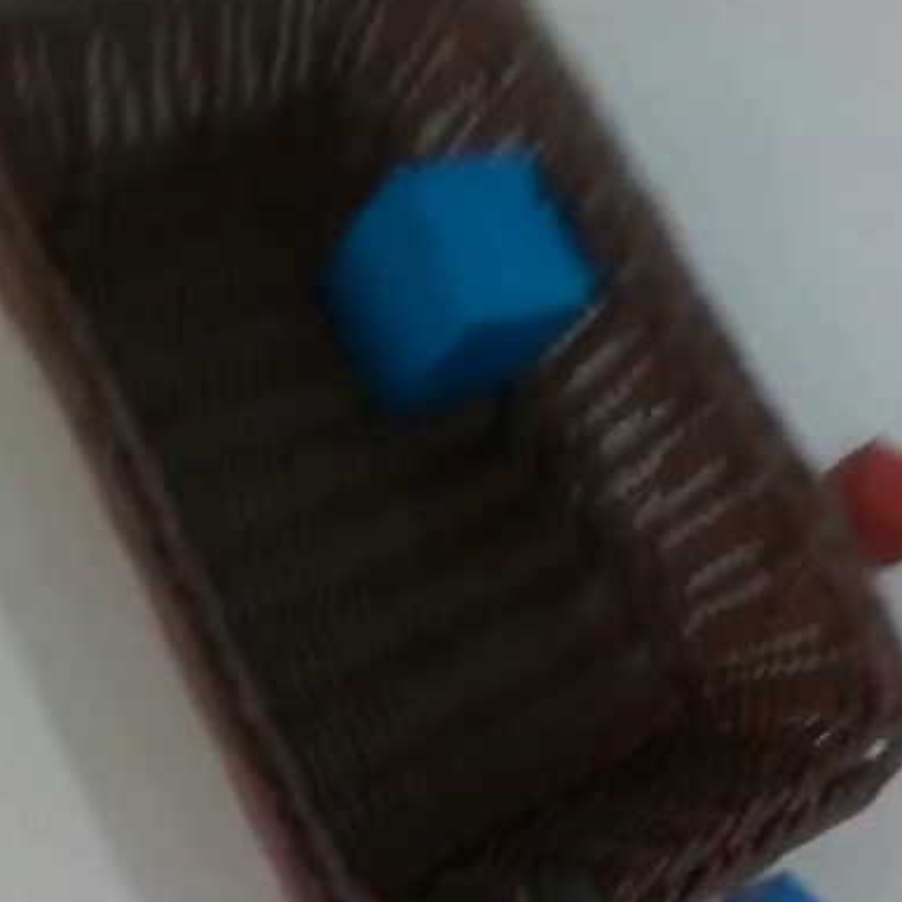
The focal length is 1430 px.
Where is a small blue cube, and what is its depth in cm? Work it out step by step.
Location: (458, 277)
Edges: (341, 336), (559, 218)
Size in pixels = sqrt((559 - 341)^2 + (336 - 218)^2) = 248 px
True size ≈ 7.3 cm
Distance from the camera = focal length * true size / size in pixels = 1430 * 7.3 / 248 = 42.1 cm
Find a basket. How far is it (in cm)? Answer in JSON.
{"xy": [563, 624], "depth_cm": 43.9}
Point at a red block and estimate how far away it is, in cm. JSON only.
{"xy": [891, 490], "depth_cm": 47.5}
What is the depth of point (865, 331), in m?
0.538
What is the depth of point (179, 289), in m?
0.440
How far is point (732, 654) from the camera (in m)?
0.427
